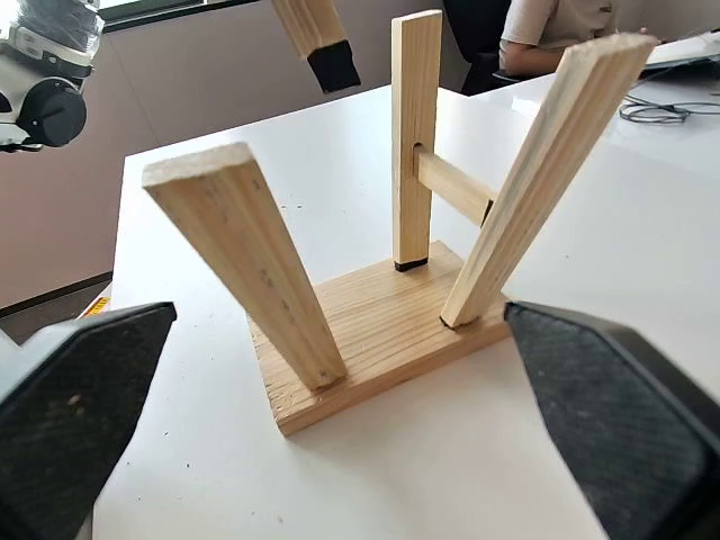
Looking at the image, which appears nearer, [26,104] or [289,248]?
[289,248]

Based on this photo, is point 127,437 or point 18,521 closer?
point 18,521

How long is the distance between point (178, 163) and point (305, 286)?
8.2cm

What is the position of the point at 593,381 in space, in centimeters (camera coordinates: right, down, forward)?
(4.5, 1.7, 6.3)

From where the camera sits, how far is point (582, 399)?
66 millimetres

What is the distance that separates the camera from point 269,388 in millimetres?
280

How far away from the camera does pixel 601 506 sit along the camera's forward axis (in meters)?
0.061

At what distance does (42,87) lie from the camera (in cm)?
29.8

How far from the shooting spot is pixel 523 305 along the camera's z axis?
0.284 ft

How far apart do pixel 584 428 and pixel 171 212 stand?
0.129 meters

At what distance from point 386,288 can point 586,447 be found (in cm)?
28.4

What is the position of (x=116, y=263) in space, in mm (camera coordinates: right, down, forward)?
(-328, -38, 483)

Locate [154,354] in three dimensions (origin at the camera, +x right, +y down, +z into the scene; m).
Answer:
(-0.050, 0.017, 0.088)

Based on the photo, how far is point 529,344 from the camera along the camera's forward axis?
0.277 feet

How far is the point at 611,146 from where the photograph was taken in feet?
1.744

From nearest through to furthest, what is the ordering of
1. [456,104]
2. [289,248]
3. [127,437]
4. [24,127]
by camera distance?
[127,437] < [289,248] < [24,127] < [456,104]

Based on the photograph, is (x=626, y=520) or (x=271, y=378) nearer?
(x=626, y=520)

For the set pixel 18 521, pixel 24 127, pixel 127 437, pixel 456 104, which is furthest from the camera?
pixel 456 104

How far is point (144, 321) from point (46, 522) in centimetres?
4.2

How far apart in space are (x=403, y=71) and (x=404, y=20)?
0.030 m

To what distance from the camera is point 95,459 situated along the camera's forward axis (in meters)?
0.065

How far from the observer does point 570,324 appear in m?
0.069

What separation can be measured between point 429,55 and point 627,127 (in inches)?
20.56
